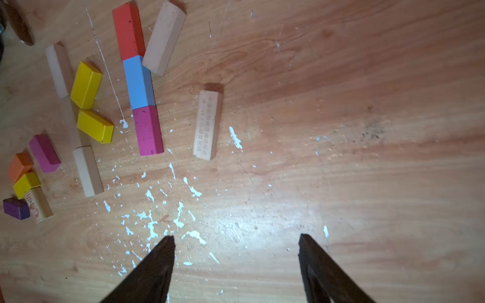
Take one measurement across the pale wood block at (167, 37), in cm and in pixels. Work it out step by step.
Actual span ≈ 3.0 cm
Opposite edges: (152, 32), (176, 41)
Span in the image = √((176 - 152)² + (41 - 32)²) = 26 px
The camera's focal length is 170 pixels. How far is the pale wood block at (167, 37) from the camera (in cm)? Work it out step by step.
Distance = focal length × actual span / span in the image = 170 × 3.0 / 26 = 19.6 cm
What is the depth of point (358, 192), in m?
0.17
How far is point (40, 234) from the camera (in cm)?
36.8
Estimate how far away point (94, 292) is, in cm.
33.1
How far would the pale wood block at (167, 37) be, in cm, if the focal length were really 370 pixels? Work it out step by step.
Distance = focal length × actual span / span in the image = 370 × 3.0 / 26 = 42.7 cm
